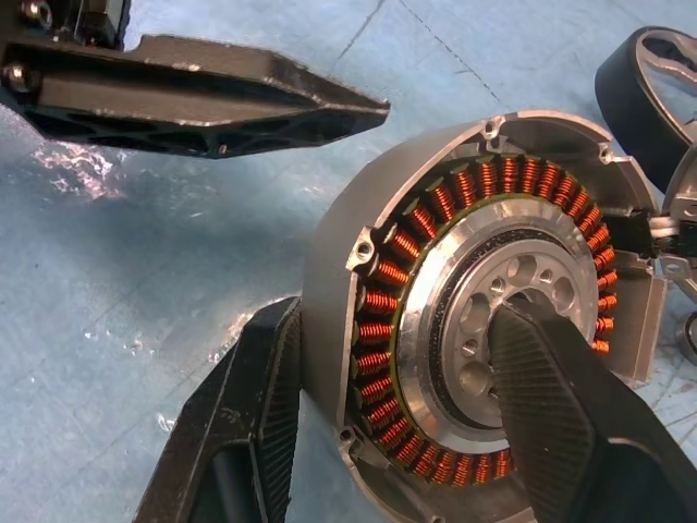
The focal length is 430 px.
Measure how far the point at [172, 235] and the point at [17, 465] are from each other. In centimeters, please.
8.5

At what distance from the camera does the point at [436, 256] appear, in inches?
3.5

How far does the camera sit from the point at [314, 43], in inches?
7.7

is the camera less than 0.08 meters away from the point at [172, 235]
Nope.

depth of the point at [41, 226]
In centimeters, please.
16.0

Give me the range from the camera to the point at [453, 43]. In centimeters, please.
20.0

